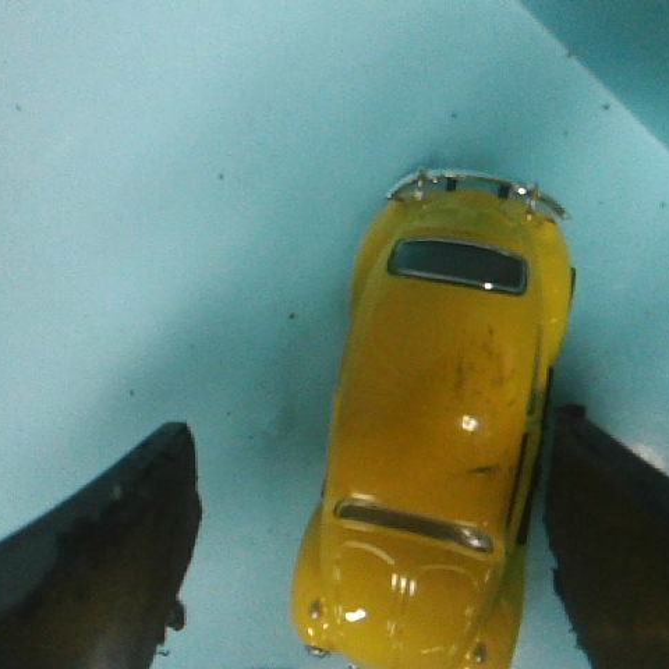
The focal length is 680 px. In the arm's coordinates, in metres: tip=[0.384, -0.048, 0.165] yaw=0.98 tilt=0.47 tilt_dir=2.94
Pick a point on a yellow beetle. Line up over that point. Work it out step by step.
Yellow beetle: at (410, 577)
Where the gripper would land: (369, 495)
Offset right in the image ≈ 0.008 m
Offset up in the image ≈ -0.014 m
Image right, in the arm's axes = (cos(yaw), sin(yaw)) = (cos(0.98), sin(0.98)) = (0.557, 0.830)
Image up, in the arm's axes = (-sin(yaw), cos(yaw)) = (-0.830, 0.557)
Move = offset right * image right + offset up * image up = 0.008 * (0.557, 0.830) + (-0.014) * (-0.830, 0.557) = (0.016, -0.001) m
New position = tip + move = (0.384, -0.048) + (0.016, -0.001) = (0.400, -0.049) m
Distance to move = sqrt(0.016^2 + (-0.001)^2) = 0.016 m
Lined up before the move (within 0.02 m)? 0.016 < 0.02, so yes
